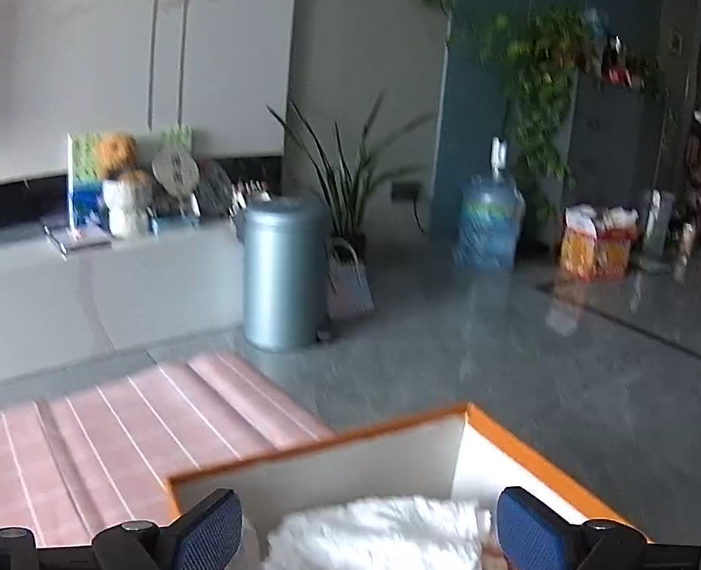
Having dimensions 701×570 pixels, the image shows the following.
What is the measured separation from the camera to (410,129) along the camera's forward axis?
232.3 cm

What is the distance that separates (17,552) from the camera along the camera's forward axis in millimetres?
74

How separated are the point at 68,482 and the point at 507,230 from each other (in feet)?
7.427

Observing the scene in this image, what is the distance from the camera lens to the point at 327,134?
2.086 metres

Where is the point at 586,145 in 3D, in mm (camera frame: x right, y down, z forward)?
(1127, -703, 2577)

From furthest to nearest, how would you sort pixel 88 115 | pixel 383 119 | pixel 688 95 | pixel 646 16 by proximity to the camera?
1. pixel 688 95
2. pixel 646 16
3. pixel 383 119
4. pixel 88 115

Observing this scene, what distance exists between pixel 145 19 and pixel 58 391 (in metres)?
1.100

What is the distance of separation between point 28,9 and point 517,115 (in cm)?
210.4

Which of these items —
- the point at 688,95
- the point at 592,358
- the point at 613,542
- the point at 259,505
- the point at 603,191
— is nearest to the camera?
the point at 613,542

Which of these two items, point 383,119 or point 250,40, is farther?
point 383,119

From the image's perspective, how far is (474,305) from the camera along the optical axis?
6.834ft

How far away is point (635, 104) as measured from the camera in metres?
2.789

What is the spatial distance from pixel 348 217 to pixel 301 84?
20.19 inches

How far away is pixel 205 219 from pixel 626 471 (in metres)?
1.362

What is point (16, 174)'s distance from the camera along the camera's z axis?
1.439 m

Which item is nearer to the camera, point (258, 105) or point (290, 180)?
point (258, 105)

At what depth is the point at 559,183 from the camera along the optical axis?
2.555 metres

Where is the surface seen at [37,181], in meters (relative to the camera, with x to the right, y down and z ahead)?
(-0.918, -0.331, 1.501)

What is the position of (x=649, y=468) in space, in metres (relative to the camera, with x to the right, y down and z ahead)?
(0.711, 0.417, 1.178)

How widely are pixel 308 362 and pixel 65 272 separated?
27.84 inches

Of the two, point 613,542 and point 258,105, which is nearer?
point 613,542

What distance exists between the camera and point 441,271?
2413mm

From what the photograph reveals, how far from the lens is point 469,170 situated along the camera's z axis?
2.569 meters
